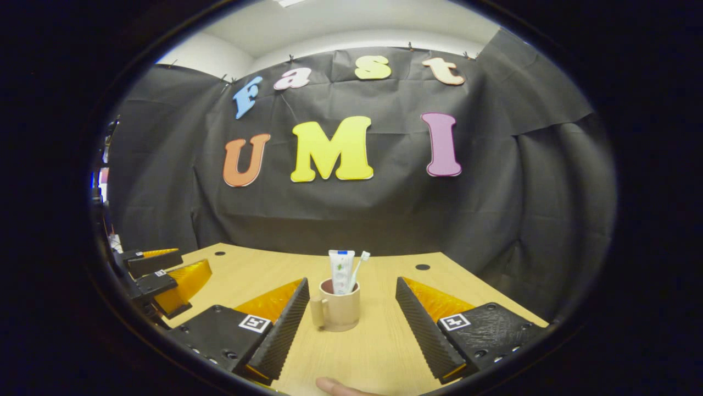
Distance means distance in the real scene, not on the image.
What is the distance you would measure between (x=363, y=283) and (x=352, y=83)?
99.4cm

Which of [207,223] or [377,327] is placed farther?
[207,223]

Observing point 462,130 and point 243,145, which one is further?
point 243,145

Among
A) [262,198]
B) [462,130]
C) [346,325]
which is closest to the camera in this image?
[346,325]

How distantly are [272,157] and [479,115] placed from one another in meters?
1.01

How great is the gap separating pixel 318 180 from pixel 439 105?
668 mm

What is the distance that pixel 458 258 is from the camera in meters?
0.65

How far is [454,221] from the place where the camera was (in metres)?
0.65

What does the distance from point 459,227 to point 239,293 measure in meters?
0.84

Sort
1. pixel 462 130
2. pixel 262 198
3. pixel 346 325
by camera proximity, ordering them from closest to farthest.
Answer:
pixel 346 325, pixel 462 130, pixel 262 198

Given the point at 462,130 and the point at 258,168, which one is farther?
the point at 258,168

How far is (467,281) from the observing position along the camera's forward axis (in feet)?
1.30

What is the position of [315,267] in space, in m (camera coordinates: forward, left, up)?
(0.602, 0.141, -0.271)

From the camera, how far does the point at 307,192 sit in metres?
0.73

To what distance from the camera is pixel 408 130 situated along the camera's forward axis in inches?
25.24

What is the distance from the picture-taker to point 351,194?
702 mm

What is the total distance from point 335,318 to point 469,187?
2.282ft

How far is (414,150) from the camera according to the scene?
631 mm

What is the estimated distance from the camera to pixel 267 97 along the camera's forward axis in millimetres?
763

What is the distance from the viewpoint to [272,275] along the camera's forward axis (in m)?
0.50

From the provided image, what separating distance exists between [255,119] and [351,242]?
2.969 feet

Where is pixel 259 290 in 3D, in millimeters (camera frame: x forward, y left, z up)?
(398, 273, -286)

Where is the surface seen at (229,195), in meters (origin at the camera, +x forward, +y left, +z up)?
(0.777, 0.664, 0.043)
